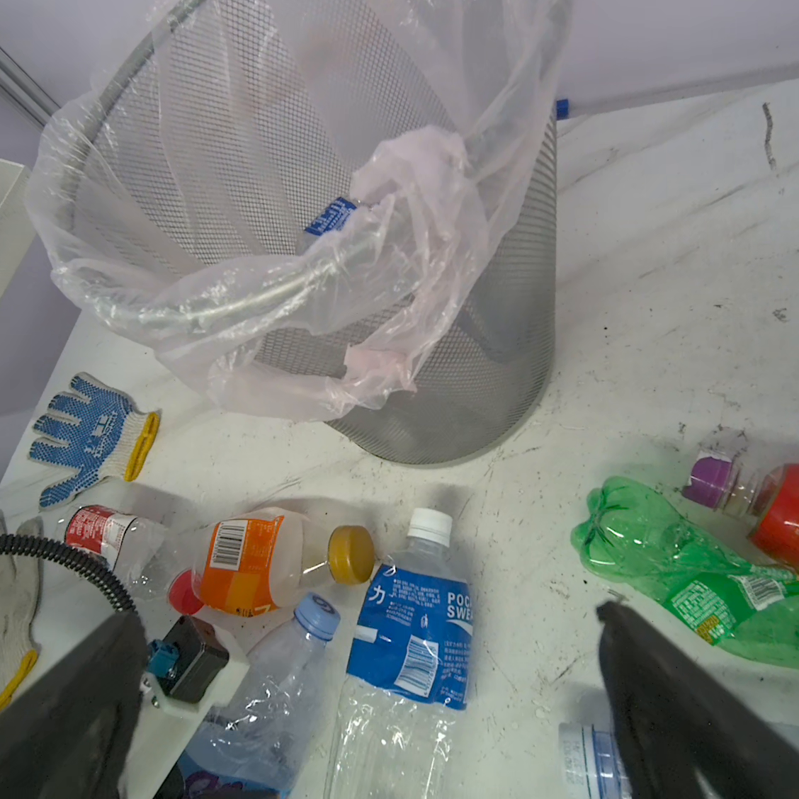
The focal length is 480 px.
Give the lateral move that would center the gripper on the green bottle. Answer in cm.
20.9 cm right.

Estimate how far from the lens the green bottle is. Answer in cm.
25.5 cm.

